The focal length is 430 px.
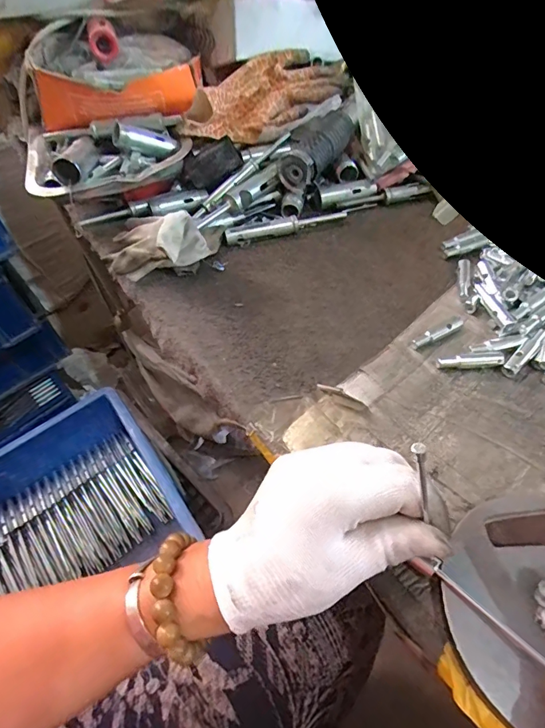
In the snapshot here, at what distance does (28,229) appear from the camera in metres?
1.100

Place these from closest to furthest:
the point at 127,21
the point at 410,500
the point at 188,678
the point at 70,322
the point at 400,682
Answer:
the point at 410,500 < the point at 188,678 < the point at 127,21 < the point at 400,682 < the point at 70,322

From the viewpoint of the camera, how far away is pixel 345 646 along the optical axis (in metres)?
0.323

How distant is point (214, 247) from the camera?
0.447 metres

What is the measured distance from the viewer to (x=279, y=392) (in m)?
0.338

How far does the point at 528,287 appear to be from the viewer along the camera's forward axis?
14.83 inches

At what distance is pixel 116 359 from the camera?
1.160 metres

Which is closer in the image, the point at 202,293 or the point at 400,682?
the point at 202,293

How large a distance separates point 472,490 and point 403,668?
1.819ft

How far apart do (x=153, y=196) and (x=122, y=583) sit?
417 mm

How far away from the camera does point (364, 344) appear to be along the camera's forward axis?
36.7 cm

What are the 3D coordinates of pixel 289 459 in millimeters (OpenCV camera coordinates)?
(11, 60, 271)

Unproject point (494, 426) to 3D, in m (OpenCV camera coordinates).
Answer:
(0.161, 0.045, 0.312)

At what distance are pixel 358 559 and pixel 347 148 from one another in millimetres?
471

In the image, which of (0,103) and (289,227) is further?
(0,103)

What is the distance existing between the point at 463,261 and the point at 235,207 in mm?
241

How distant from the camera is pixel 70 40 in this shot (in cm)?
52.0

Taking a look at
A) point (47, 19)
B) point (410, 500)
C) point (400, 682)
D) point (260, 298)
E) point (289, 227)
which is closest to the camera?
point (410, 500)

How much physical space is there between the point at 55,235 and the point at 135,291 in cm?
86.8

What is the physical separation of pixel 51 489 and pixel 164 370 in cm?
31.6

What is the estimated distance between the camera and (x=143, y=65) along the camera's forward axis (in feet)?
1.537

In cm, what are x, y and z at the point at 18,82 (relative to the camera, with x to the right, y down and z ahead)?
(-31.7, -35.0, 53.7)

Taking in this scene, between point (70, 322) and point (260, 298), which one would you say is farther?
point (70, 322)
